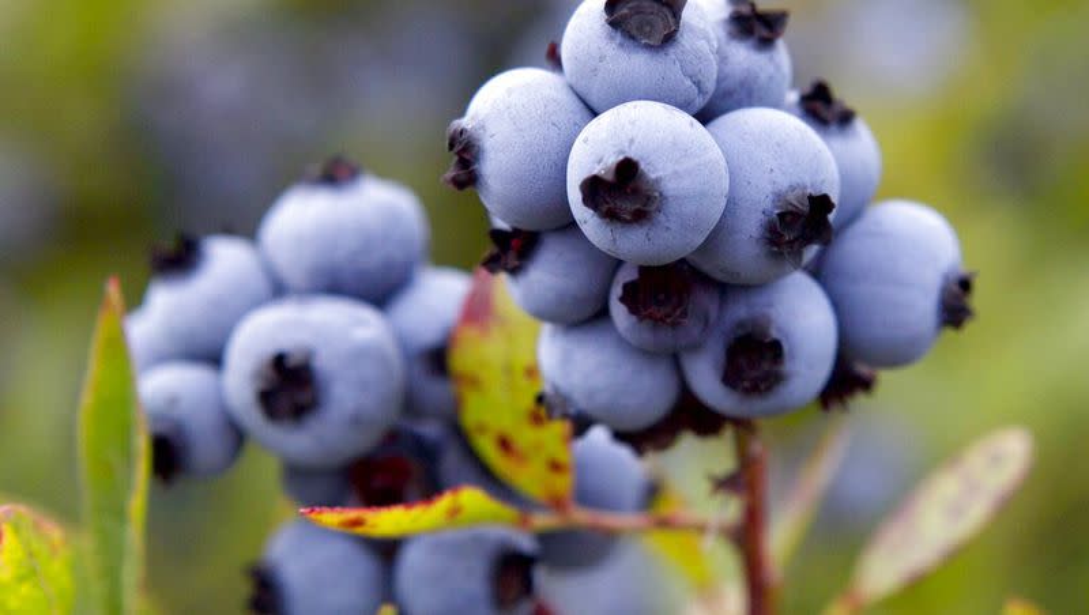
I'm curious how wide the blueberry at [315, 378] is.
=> 0.010 metres
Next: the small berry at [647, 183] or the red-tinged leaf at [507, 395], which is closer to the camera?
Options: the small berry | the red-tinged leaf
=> the small berry
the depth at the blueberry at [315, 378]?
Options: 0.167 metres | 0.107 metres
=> 0.107 metres
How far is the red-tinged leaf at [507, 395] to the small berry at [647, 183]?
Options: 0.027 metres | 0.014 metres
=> 0.027 metres
